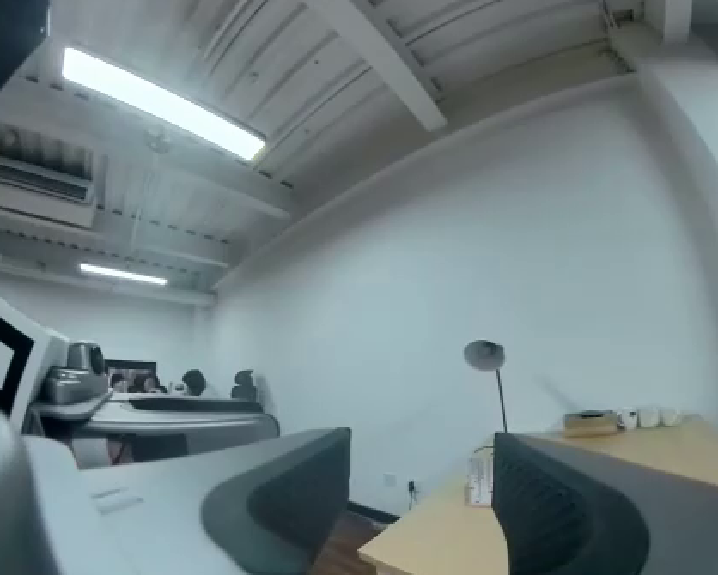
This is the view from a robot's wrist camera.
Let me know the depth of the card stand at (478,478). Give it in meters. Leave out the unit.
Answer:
0.54
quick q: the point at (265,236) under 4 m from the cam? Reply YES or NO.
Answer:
YES
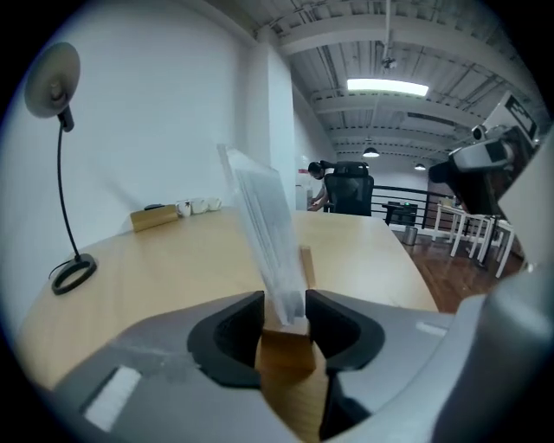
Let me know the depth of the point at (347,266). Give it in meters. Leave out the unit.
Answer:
0.20
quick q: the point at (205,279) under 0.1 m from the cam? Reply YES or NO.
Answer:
NO
